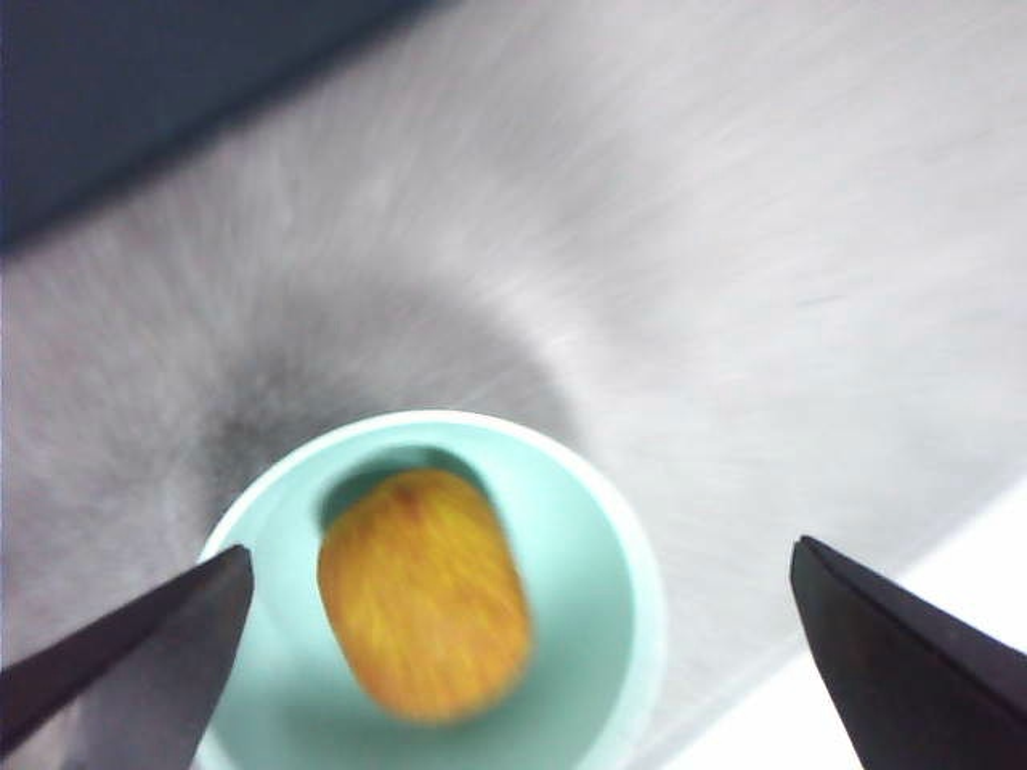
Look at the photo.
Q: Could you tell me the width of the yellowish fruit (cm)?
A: ~5.5 centimeters
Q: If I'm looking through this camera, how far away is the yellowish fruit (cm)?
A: ~20.5 centimeters
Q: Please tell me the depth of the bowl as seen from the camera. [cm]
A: ~21.3 centimeters
